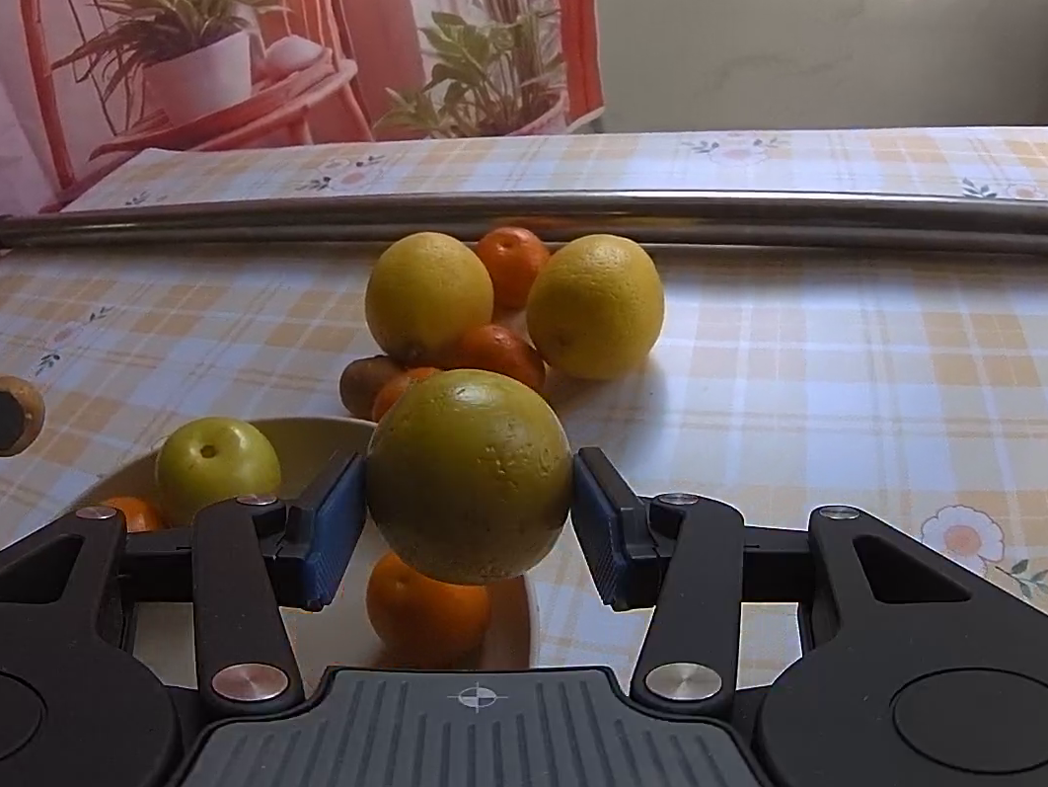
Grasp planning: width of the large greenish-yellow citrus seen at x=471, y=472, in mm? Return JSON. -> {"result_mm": 37}
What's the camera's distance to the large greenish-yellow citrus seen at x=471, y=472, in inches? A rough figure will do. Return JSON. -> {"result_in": 5}
